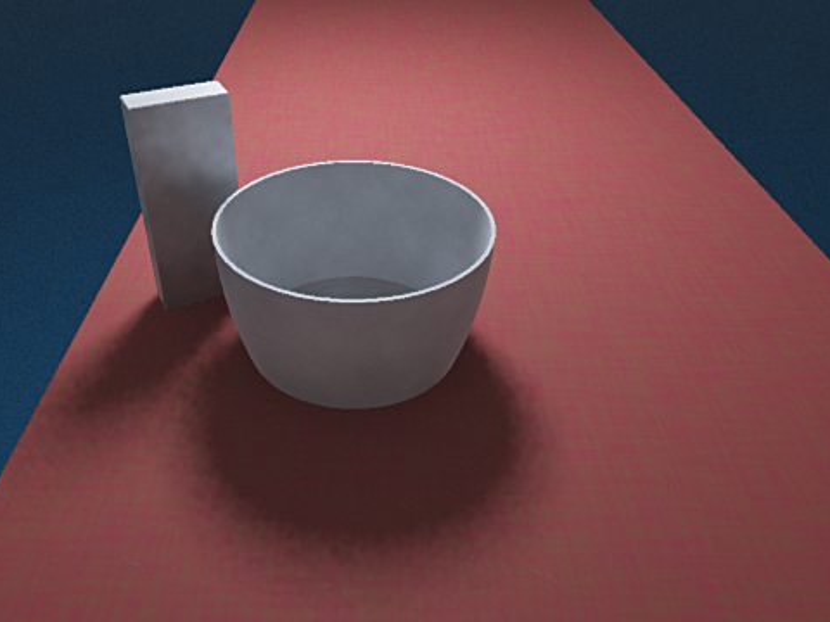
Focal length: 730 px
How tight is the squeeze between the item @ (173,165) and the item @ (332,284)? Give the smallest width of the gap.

Approximately 1.1 cm

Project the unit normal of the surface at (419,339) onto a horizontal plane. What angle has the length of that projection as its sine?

Approximately 83 deg

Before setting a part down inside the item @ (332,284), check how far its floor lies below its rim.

Approximately 9.3 cm

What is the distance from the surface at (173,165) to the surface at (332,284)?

Approximately 15.6 cm

